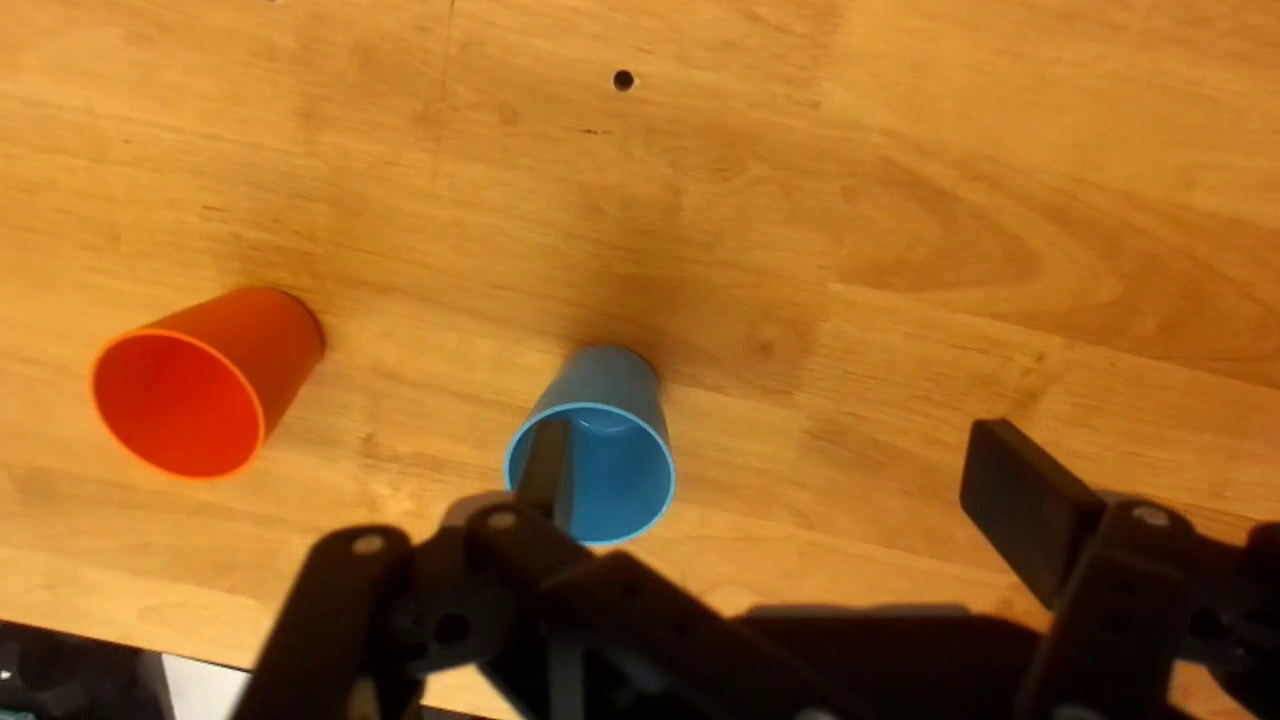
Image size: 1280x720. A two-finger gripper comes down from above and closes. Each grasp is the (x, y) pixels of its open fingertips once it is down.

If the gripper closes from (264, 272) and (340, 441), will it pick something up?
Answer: No

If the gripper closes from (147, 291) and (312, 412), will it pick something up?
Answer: Yes

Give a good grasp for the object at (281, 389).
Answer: [[139, 307], [284, 446]]

